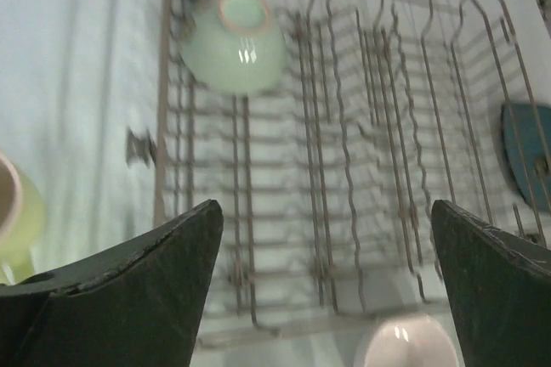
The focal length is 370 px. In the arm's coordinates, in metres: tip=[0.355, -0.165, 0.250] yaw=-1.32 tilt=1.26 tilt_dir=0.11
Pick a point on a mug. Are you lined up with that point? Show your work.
Mug: pixel (4, 201)
Where the gripper would land if lowered straight down: (227, 260)
Gap right in the image ≈ -0.160 m
Gap up in the image ≈ 0.025 m
Image right, in the arm's axes = (cos(yaw), sin(yaw)) = (cos(-1.32), sin(-1.32)) = (0.248, -0.969)
Image up, in the arm's axes = (-sin(yaw), cos(yaw)) = (0.969, 0.248)
Move = gap right * image right + gap up * image up = -0.160 * (0.248, -0.969) + 0.025 * (0.969, 0.248) = (-0.015, 0.161) m
Target = tip + move = (0.355, -0.165) + (-0.015, 0.161) = (0.340, -0.004) m
Distance to move = sqrt((-0.015)^2 + 0.161^2) = 0.162 m
Lined up (within 0.02 m)? 0.162 >= 0.02, so no
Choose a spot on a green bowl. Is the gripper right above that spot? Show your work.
Green bowl: pixel (232, 47)
Where the gripper would land if lowered straight down: (227, 260)
Gap right in the image ≈ -0.024 m
Gap up in the image ≈ 0.196 m
Image right, in the arm's axes = (cos(yaw), sin(yaw)) = (cos(-1.32), sin(-1.32)) = (0.248, -0.969)
Image up, in the arm's axes = (-sin(yaw), cos(yaw)) = (0.969, 0.248)
Move = gap right * image right + gap up * image up = -0.024 * (0.248, -0.969) + 0.196 * (0.969, 0.248) = (0.184, 0.072) m
Target = tip + move = (0.355, -0.165) + (0.184, 0.072) = (0.539, -0.093) m
Distance to move = sqrt(0.184^2 + 0.072^2) = 0.198 m
Lined up (within 0.02 m)? 0.198 >= 0.02, so no
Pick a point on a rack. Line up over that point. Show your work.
Rack: pixel (327, 158)
Where the gripper would land if lowered straight down: (227, 260)
Gap right in the image ≈ 0.105 m
Gap up in the image ≈ 0.122 m
Image right, in the arm's axes = (cos(yaw), sin(yaw)) = (cos(-1.32), sin(-1.32)) = (0.248, -0.969)
Image up, in the arm's axes = (-sin(yaw), cos(yaw)) = (0.969, 0.248)
Move = gap right * image right + gap up * image up = 0.105 * (0.248, -0.969) + 0.122 * (0.969, 0.248) = (0.144, -0.071) m
Target = tip + move = (0.355, -0.165) + (0.144, -0.071) = (0.499, -0.236) m
Distance to move = sqrt(0.144^2 + (-0.071)^2) = 0.161 m
Already lined up (within 0.02 m)? 0.161 >= 0.02, so no
